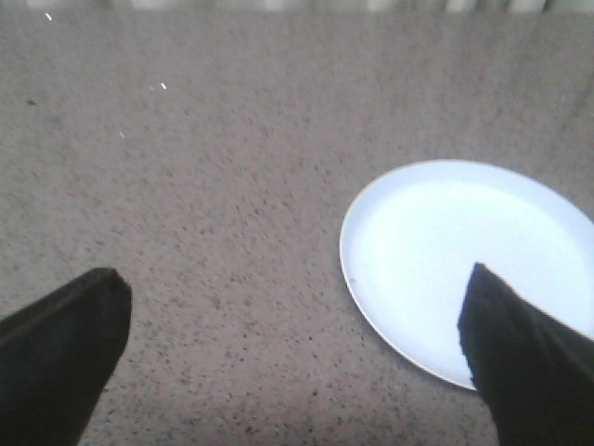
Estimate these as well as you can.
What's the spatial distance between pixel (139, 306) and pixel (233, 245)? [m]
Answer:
0.076 m.
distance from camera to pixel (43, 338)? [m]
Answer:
0.073 m.
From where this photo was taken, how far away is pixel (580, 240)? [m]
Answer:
0.333 m.
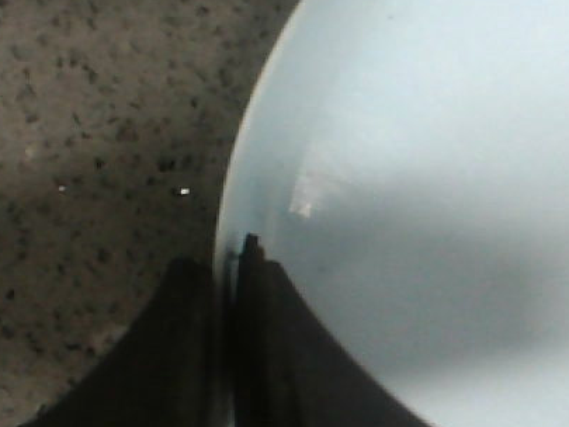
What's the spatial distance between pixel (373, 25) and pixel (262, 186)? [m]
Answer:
0.036 m.
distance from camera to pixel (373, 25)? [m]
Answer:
0.128 m.
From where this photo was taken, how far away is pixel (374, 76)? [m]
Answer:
0.130 m.
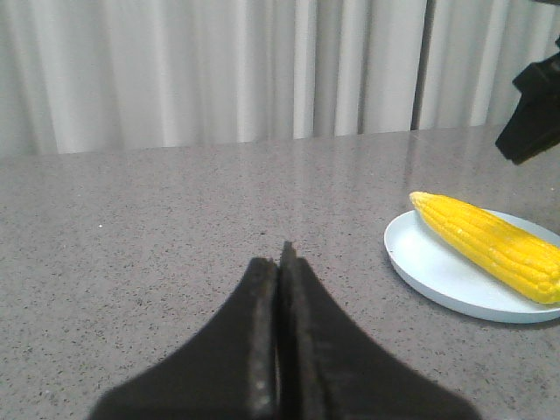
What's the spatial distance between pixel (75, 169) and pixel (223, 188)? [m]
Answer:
0.249 m.
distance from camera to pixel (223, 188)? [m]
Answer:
0.604 m.
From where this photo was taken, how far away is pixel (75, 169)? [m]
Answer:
0.671 m.
